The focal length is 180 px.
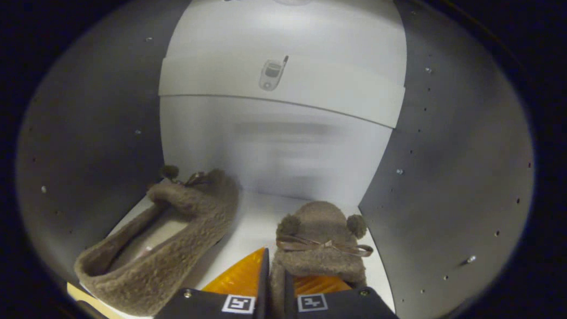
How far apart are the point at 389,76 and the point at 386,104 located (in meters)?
0.047

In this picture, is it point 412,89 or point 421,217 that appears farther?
point 412,89

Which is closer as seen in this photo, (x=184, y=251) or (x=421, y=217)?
(x=184, y=251)

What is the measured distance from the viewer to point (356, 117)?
0.212 metres

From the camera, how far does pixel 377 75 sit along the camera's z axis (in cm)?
18.6

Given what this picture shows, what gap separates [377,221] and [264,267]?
176 mm

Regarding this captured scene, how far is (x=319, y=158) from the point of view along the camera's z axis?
0.240 meters

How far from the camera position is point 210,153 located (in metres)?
0.244

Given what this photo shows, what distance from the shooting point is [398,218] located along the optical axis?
0.160 metres

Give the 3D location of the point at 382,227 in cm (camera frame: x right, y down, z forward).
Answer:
(12.7, 9.4, 18.4)

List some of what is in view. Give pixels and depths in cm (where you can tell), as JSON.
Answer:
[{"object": "cabinet", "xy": [448, 155]}, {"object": "shelf", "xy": [254, 221], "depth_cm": 20.3}]

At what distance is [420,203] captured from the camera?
133mm

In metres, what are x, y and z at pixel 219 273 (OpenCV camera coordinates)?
(-0.058, 0.114, 0.119)

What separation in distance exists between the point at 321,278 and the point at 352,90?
0.225 meters

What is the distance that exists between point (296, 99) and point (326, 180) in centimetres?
13.7

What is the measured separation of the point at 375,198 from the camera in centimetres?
22.4

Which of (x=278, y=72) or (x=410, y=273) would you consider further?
(x=278, y=72)

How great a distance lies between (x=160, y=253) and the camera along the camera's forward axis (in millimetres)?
80
